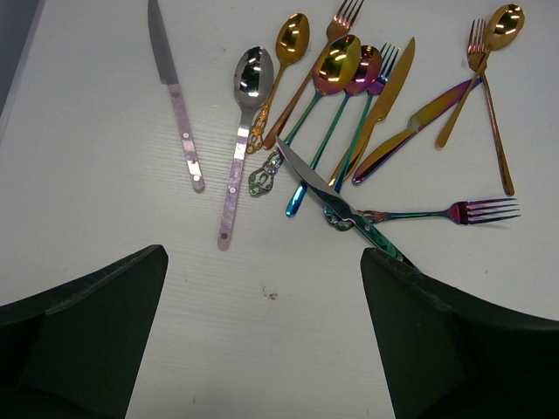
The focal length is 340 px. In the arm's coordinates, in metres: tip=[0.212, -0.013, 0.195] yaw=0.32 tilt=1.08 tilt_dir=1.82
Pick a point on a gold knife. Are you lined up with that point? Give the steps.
Gold knife: at (379, 113)
Going straight down, the gripper lands at: (245, 268)
Gap right in the picture ≈ 0.143 m
Gap up in the picture ≈ 0.171 m
Picture right, in the arm's axes = (cos(yaw), sin(yaw)) = (cos(0.32), sin(0.32)) = (0.949, 0.315)
Picture up, in the arm's axes = (-sin(yaw), cos(yaw)) = (-0.315, 0.949)
Move = gap right * picture right + gap up * picture up = 0.143 * (0.949, 0.315) + 0.171 * (-0.315, 0.949) = (0.082, 0.207) m
New position = tip + move = (0.212, -0.013) + (0.082, 0.207) = (0.294, 0.194) m
Distance to move = sqrt(0.082^2 + 0.207^2) = 0.223 m
Lined up (within 0.02 m)? 0.223 >= 0.02, so no
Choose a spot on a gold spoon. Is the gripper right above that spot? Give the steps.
Gold spoon: at (292, 43)
Going straight down, the gripper lands at: (245, 268)
Gap right in the picture ≈ 0.043 m
Gap up in the picture ≈ 0.238 m
Picture right, in the arm's axes = (cos(yaw), sin(yaw)) = (cos(0.32), sin(0.32)) = (0.949, 0.315)
Picture up, in the arm's axes = (-sin(yaw), cos(yaw)) = (-0.315, 0.949)
Move = gap right * picture right + gap up * picture up = 0.043 * (0.949, 0.315) + 0.238 * (-0.315, 0.949) = (-0.034, 0.239) m
New position = tip + move = (0.212, -0.013) + (-0.034, 0.239) = (0.178, 0.226) m
Distance to move = sqrt((-0.034)^2 + 0.239^2) = 0.241 m
Lined up (within 0.02 m)? 0.241 >= 0.02, so no
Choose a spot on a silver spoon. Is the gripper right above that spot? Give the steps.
Silver spoon: at (253, 80)
Going straight down, the gripper lands at: (245, 268)
Gap right in the picture ≈ 0.003 m
Gap up in the picture ≈ 0.186 m
Picture right, in the arm's axes = (cos(yaw), sin(yaw)) = (cos(0.32), sin(0.32)) = (0.949, 0.315)
Picture up, in the arm's axes = (-sin(yaw), cos(yaw)) = (-0.315, 0.949)
Move = gap right * picture right + gap up * picture up = 0.003 * (0.949, 0.315) + 0.186 * (-0.315, 0.949) = (-0.056, 0.177) m
New position = tip + move = (0.212, -0.013) + (-0.056, 0.177) = (0.156, 0.164) m
Distance to move = sqrt((-0.056)^2 + 0.177^2) = 0.186 m
Lined up (within 0.02 m)? 0.186 >= 0.02, so no
